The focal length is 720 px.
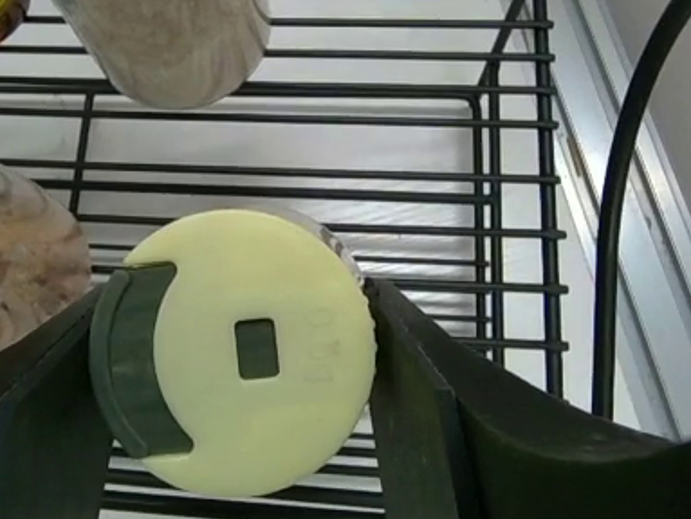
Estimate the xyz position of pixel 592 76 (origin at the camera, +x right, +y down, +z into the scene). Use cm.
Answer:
(13.8, -10.3, 40.9)

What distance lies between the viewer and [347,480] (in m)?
0.350

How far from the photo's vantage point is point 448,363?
0.100 m

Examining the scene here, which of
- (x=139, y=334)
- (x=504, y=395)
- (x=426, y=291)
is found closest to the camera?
(x=504, y=395)

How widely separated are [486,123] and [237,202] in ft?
0.447

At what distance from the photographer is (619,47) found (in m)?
0.415

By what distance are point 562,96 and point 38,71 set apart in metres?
0.300

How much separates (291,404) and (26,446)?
0.044 meters

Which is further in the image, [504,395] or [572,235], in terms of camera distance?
[572,235]

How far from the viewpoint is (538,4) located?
0.275 metres

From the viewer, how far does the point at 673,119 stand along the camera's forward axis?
16.04 inches

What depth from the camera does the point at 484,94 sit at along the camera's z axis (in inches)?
15.81

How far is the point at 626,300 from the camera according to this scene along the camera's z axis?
383mm

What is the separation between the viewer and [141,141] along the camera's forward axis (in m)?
0.387

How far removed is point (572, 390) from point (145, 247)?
0.961 feet

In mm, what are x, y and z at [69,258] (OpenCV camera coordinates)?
(-85, 0, 212)

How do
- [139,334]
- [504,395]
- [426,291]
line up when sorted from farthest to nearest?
[426,291]
[139,334]
[504,395]

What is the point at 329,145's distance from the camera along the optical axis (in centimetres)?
39.1

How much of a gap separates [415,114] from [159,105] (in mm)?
195

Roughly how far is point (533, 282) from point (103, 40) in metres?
0.255

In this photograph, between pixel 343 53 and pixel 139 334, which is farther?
pixel 343 53

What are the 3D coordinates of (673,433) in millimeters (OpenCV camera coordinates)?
(159, 84, 372)

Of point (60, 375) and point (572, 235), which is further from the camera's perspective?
point (572, 235)
